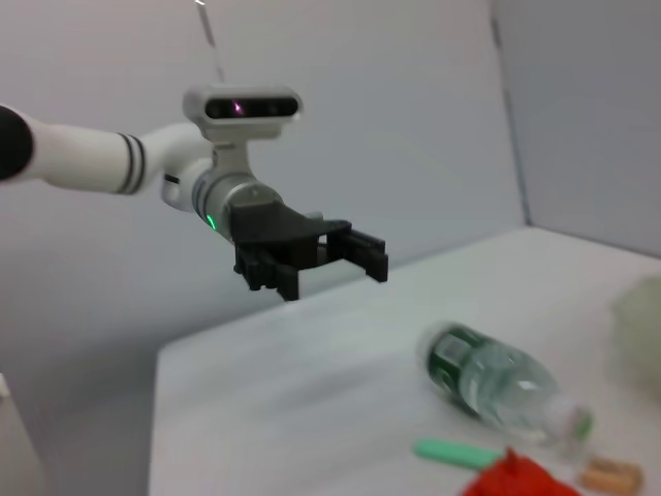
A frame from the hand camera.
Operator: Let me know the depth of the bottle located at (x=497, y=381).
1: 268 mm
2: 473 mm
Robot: 2: 473 mm
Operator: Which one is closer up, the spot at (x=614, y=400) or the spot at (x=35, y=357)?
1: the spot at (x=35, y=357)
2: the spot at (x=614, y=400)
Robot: 2: the spot at (x=614, y=400)
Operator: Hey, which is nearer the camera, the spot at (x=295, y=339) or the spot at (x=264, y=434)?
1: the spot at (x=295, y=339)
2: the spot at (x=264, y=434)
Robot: 2: the spot at (x=264, y=434)
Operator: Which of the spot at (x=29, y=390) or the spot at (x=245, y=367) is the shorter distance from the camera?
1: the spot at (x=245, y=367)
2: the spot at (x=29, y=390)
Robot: 1: the spot at (x=245, y=367)
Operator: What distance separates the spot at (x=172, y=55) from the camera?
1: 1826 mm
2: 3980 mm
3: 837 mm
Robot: 3: 837 mm
